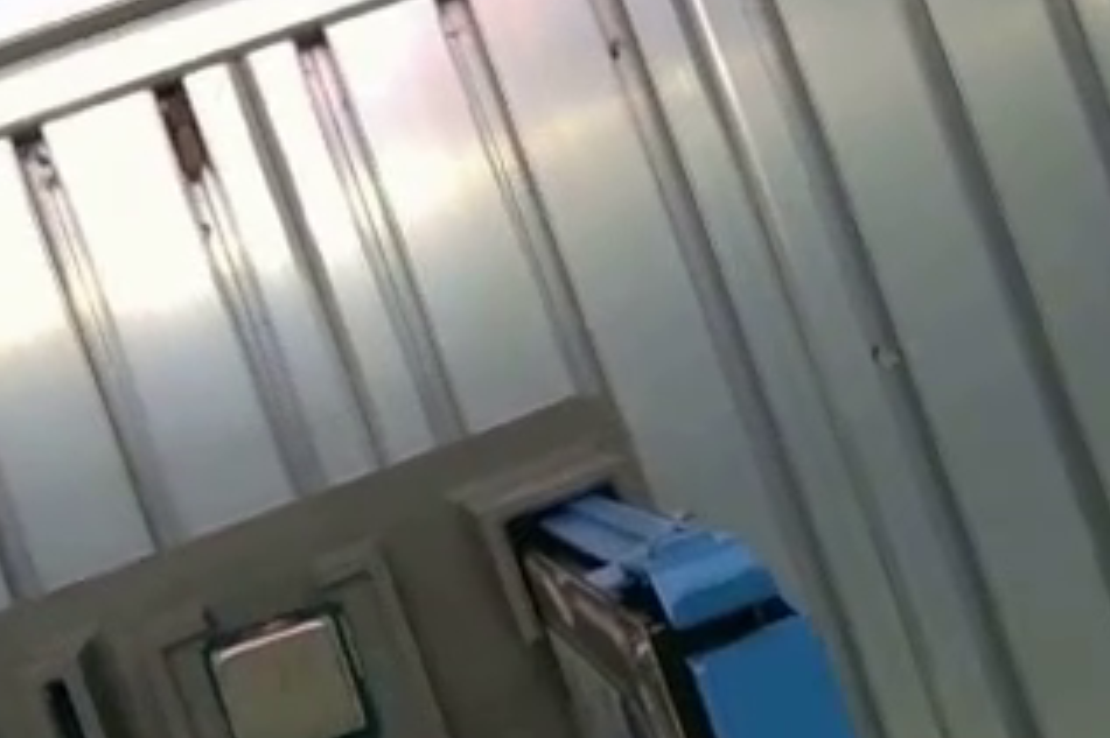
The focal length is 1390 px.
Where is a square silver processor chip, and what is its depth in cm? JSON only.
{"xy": [288, 694], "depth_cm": 34.7}
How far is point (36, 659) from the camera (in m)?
0.36
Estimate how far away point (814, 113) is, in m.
0.38
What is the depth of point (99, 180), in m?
0.37
